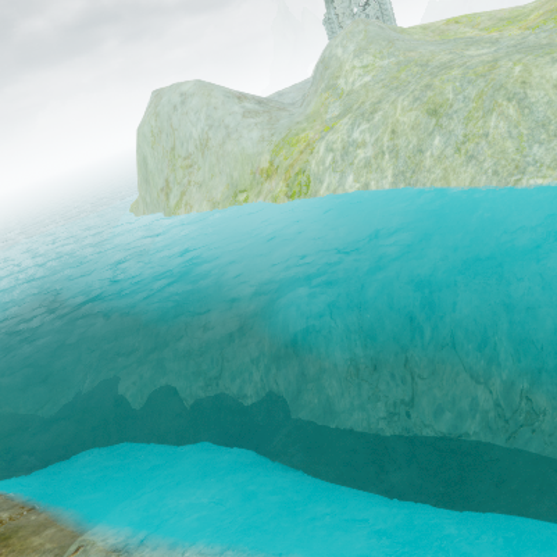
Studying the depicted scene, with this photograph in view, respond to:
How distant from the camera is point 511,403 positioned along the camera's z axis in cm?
1289

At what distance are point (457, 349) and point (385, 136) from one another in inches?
427

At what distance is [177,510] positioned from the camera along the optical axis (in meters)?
8.44

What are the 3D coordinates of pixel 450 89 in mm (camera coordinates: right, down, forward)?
(7488, -8244, 17923)

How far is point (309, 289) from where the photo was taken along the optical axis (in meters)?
18.8

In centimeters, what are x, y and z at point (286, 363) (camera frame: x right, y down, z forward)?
(46, 358, 1977)

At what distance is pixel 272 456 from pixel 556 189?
43.5ft

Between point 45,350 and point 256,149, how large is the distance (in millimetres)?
22010

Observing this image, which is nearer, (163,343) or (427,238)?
(427,238)

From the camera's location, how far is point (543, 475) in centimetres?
1112

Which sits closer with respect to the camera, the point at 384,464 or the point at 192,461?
the point at 192,461

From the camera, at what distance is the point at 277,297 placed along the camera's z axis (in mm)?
21326

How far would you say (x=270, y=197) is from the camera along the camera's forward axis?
2554 cm

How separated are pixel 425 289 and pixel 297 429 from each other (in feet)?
23.9

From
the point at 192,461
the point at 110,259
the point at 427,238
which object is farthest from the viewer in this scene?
the point at 110,259

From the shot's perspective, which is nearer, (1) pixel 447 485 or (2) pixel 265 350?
(1) pixel 447 485

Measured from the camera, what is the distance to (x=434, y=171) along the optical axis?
17.6m

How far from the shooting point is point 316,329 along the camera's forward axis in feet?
58.8

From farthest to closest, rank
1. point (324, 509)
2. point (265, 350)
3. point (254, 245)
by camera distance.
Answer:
point (254, 245), point (265, 350), point (324, 509)

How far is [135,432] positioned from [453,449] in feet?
54.2

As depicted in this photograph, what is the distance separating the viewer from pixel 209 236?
28.0m

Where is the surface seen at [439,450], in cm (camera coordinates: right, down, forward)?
(532, 558, 1458)

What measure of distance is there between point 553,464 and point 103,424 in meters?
21.5
